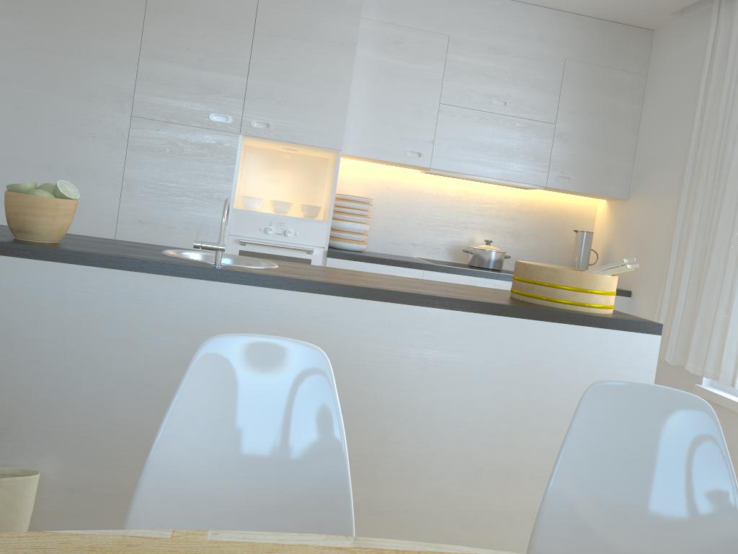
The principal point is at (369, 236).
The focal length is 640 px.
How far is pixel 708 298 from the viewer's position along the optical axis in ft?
10.8

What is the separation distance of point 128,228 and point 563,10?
3.05 meters

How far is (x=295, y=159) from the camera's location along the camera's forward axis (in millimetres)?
4312

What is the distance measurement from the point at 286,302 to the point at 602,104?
3.12 metres

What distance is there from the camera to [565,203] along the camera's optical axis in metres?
4.67

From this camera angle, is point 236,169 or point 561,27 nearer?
point 236,169

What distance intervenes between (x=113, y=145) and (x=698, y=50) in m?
3.46

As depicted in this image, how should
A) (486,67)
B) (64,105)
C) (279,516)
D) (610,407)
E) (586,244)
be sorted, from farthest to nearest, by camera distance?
(586,244) > (486,67) > (64,105) > (610,407) > (279,516)

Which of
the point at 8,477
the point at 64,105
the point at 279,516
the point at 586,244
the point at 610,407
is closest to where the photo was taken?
the point at 279,516

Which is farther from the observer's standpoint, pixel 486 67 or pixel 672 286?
pixel 486 67

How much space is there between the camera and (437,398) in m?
2.07

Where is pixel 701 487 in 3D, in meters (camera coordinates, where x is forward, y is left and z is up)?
(1.28, -0.67, -0.50)

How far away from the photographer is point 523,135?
4.18m

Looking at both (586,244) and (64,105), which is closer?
(64,105)

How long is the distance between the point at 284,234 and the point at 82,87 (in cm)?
137

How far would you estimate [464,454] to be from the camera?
209 cm

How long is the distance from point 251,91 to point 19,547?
3184 millimetres

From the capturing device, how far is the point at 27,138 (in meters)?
3.48

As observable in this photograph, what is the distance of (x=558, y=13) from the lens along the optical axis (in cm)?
418

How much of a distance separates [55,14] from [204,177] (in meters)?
1.17

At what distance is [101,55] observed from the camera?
139 inches

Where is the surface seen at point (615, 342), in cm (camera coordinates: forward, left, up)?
(216, -84, -36)

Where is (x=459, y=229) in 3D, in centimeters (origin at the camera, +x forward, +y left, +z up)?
(454, -64, 5)
